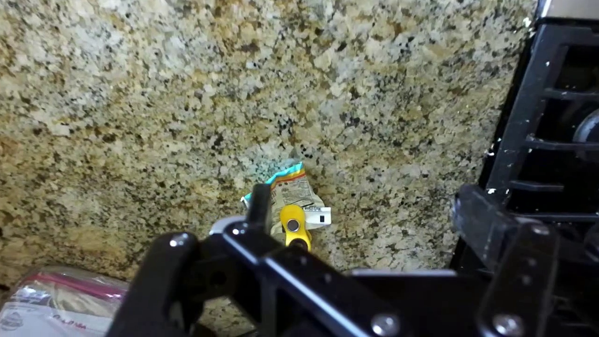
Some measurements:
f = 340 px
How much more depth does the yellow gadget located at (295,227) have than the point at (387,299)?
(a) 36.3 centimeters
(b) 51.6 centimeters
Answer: (a) 36.3 centimeters
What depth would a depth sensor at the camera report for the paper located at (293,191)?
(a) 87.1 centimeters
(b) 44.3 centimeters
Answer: (b) 44.3 centimeters
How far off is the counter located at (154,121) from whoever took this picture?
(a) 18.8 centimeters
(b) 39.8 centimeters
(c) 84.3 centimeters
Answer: (b) 39.8 centimeters
